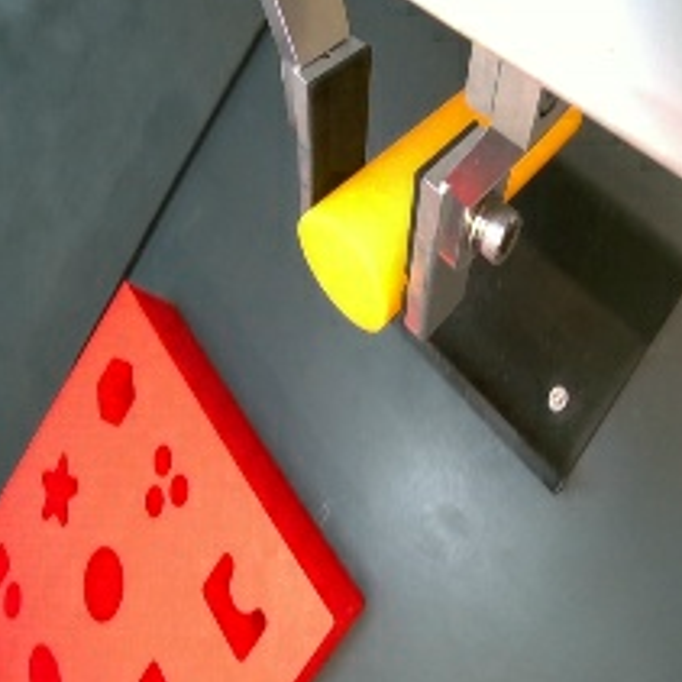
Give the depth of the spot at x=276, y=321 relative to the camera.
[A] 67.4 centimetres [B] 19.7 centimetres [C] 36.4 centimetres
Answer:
C
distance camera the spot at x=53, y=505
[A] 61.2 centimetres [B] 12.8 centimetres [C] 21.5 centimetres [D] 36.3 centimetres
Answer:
D
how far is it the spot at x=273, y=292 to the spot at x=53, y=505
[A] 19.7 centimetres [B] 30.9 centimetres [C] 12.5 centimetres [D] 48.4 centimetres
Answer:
A
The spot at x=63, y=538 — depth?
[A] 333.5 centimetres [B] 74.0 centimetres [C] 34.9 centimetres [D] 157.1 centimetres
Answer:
C
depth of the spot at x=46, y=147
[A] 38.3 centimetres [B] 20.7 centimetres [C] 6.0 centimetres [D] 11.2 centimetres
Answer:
A
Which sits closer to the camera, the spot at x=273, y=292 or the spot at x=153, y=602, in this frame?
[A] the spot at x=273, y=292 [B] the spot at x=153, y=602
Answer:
B
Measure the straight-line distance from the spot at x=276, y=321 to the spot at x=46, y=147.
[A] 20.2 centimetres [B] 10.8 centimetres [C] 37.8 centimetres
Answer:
A
